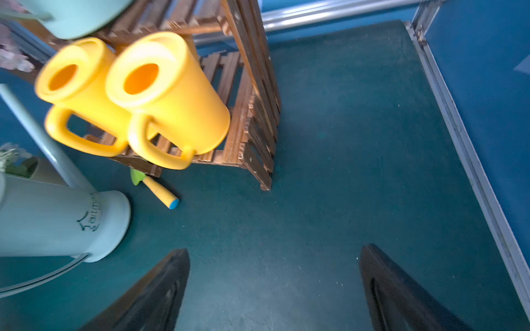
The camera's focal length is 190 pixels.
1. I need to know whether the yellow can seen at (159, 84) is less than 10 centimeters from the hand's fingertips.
no
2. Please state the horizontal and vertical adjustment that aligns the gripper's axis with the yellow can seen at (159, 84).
10.7 centimeters left, 6.8 centimeters up
